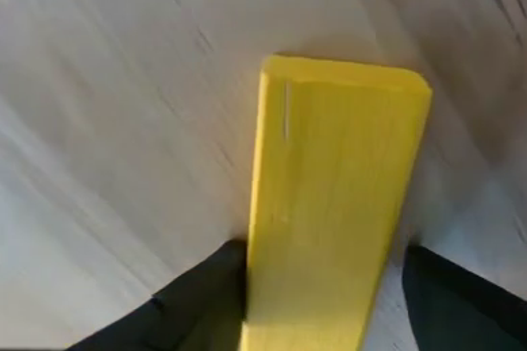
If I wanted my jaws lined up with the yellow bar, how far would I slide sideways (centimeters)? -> 0.3 left
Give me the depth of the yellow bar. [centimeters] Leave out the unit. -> 8.6
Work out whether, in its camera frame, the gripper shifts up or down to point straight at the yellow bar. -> up
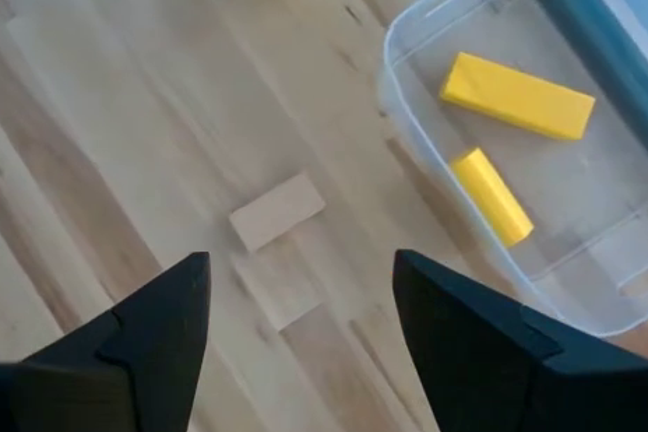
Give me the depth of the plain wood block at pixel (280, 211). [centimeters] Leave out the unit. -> 30.6
